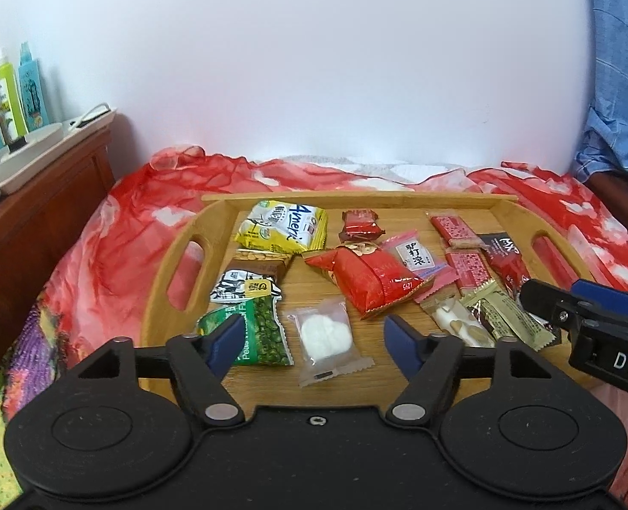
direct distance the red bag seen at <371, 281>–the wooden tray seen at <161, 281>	15.1 cm
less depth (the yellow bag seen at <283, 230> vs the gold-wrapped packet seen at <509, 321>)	The gold-wrapped packet
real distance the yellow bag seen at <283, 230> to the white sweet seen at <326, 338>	12.3 cm
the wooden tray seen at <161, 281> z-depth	21.8 cm
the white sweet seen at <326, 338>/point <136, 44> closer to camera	The white sweet seen at <326, 338>
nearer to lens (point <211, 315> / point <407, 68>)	Point <211, 315>
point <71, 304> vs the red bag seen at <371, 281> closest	The red bag seen at <371, 281>
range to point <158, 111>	49.8 cm
